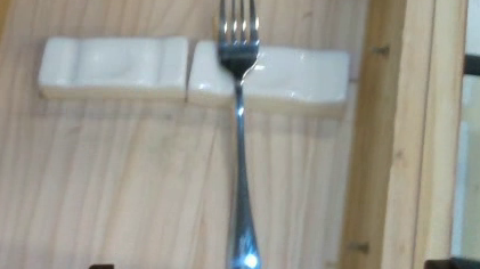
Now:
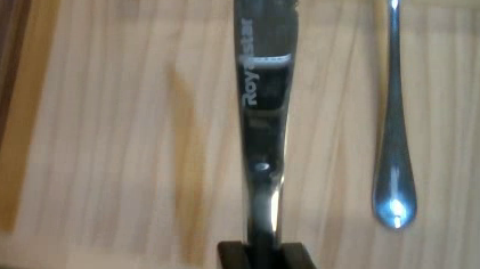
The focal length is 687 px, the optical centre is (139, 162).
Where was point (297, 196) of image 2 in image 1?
[168, 260]
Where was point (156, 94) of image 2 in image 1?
[58, 177]
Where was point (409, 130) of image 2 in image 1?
[255, 207]
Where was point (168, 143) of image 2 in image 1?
[65, 217]
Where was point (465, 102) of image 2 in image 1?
[297, 185]
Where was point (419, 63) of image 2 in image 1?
[262, 154]
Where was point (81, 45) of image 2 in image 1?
out of view
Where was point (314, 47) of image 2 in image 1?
[183, 141]
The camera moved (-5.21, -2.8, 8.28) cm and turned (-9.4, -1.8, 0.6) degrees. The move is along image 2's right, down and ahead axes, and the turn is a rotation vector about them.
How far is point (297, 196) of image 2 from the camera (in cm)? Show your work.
In image 1: (168, 260)
Lens distortion: small
With the camera's turn undone = (168, 260) rotated by (9.4, 1.8, -0.6) degrees = (190, 146)
Parallax in x = 190 - 297 = -107 px
Pixels from centre = 190 - 139 = 51 px
Depth = (focal length × move right - pixels from centre × move ahead) / parallax = (687 × (-5.21) - 51 × 8.28) / (-107) = (-3579.27 - 422.28) / (-107) = -4001.55 / (-107) = 37.4 cm
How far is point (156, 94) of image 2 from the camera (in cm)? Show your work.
In image 1: (58, 177)
Lens distortion: small
With the camera's turn undone = (58, 177) rotated by (9.4, 1.8, -0.6) degrees = (79, 64)
Parallax in x = 79 - 156 = -77 px
Pixels from centre = 79 - 139 = -60 px
Depth = (focal length × move right - pixels from centre × move ahead) / parallax = (687 × (-5.21) - (-60) × 8.28) / (-77) = (-3579.27 - (-496.8)) / (-77) = -3082.47 / (-77) = 40.0 cm
